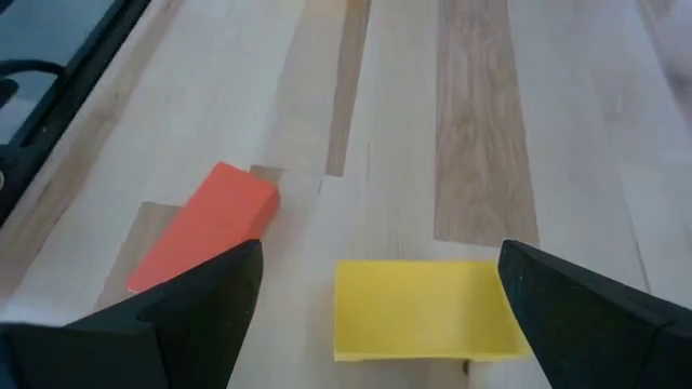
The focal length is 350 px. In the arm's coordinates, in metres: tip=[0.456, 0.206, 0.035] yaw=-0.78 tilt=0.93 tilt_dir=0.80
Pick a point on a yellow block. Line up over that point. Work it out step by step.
Yellow block: pixel (422, 309)
Spot straight below the gripper: (382, 265)
Error right in the image ≈ 0.011 m
Error up in the image ≈ -0.014 m
Image right, in the arm's axes = (cos(yaw), sin(yaw)) = (cos(-0.78), sin(-0.78)) = (0.711, -0.703)
Image up, in the arm's axes = (-sin(yaw), cos(yaw)) = (0.703, 0.711)
Move = error right × image right + error up × image up = 0.011 × (0.711, -0.703) + (-0.014) × (0.703, 0.711) = (-0.002, -0.018) m
Goal = tip + move = (0.456, 0.206) + (-0.002, -0.018) = (0.454, 0.188) m
Length of the move = √((-0.002)² + (-0.018)²) = 0.018 m
Lined up before the move (within 0.02 m)? 0.018 < 0.02, so yes
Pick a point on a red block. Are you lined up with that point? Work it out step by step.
Red block: pixel (205, 230)
Spot straight below the gripper: (382, 265)
Error right in the image ≈ -0.066 m
Error up in the image ≈ 0.017 m
Image right, in the arm's axes = (cos(yaw), sin(yaw)) = (cos(-0.78), sin(-0.78)) = (0.711, -0.703)
Image up, in the arm's axes = (-sin(yaw), cos(yaw)) = (0.703, 0.711)
Move = error right × image right + error up × image up = -0.066 × (0.711, -0.703) + 0.017 × (0.703, 0.711) = (-0.035, 0.058) m
Goal = tip + move = (0.456, 0.206) + (-0.035, 0.058) = (0.421, 0.264) m
Length of the move = √((-0.035)² + 0.058²) = 0.068 m
Lined up (within 0.02 m)? 0.068 ≥ 0.02, so no
